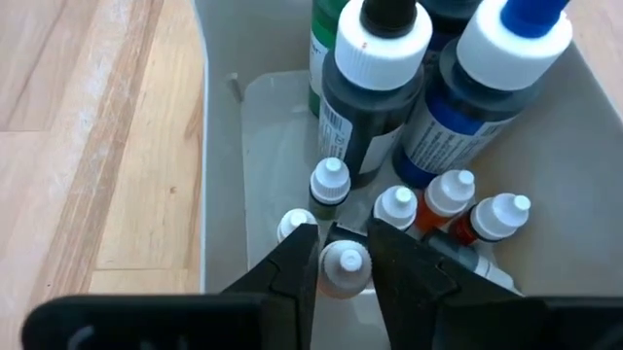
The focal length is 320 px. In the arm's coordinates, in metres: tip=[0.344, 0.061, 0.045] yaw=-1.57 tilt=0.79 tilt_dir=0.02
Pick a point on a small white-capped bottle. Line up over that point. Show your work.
Small white-capped bottle: at (345, 276)
Going straight down, the gripper lands at: (335, 258)
Gap right in the picture ≈ -0.001 m
Gap up in the picture ≈ -0.018 m
Picture right, in the arm's axes = (cos(yaw), sin(yaw)) = (cos(-1.57), sin(-1.57)) = (0.001, -1.000)
Picture up, in the arm's axes = (-sin(yaw), cos(yaw)) = (1.000, 0.001)
Move = gap right * picture right + gap up * picture up = -0.001 * (0.001, -1.000) + (-0.018) * (1.000, 0.001) = (-0.018, 0.001) m
New position = tip + move = (0.344, 0.061) + (-0.018, 0.001) = (0.326, 0.062) m
Distance to move = sqrt((-0.018)^2 + 0.001^2) = 0.018 m
Lined up to begin with (within 0.02 m)? 0.018 < 0.02, so yes
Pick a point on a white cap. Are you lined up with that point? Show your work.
White cap: at (375, 58)
Going straight down, the gripper lands at: (335, 258)
Gap right in the picture ≈ 0.008 m
Gap up in the picture ≈ 0.041 m
Picture right, in the arm's axes = (cos(yaw), sin(yaw)) = (cos(-1.57), sin(-1.57)) = (0.001, -1.000)
Picture up, in the arm's axes = (-sin(yaw), cos(yaw)) = (1.000, 0.001)
Move = gap right * picture right + gap up * picture up = 0.008 * (0.001, -1.000) + 0.041 * (1.000, 0.001) = (0.041, -0.008) m
New position = tip + move = (0.344, 0.061) + (0.041, -0.008) = (0.385, 0.053) m
Distance to move = sqrt(0.041^2 + (-0.008)^2) = 0.042 m
Lined up (within 0.02 m)? 0.042 >= 0.02, so no
